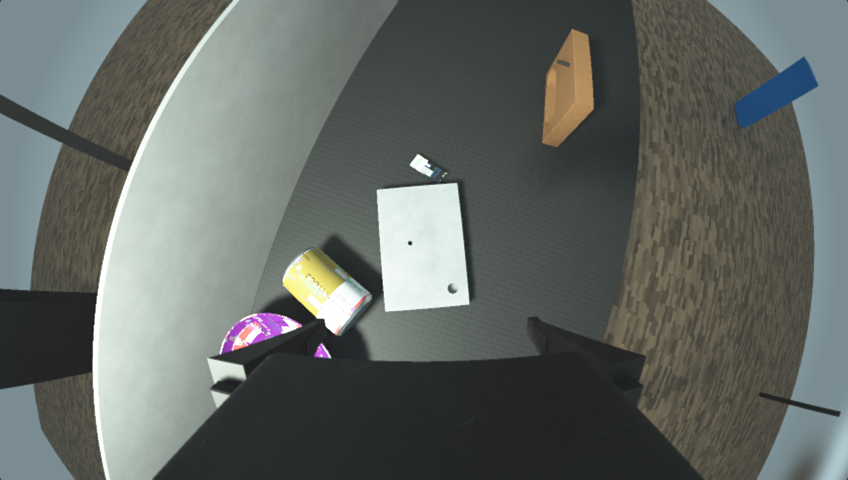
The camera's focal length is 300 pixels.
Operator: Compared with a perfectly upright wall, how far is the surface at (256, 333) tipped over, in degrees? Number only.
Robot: 41
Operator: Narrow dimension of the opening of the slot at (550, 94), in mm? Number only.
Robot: 48
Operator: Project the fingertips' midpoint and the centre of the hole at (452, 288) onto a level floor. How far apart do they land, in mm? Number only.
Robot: 40
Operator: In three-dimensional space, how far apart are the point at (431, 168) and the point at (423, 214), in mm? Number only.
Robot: 76
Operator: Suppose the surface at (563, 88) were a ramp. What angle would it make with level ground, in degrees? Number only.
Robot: 90
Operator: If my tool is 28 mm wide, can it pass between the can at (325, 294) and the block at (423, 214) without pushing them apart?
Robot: no
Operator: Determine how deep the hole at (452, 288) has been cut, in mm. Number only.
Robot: 12
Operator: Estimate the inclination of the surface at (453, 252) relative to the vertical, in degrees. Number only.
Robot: 90
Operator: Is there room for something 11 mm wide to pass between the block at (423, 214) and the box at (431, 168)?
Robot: no
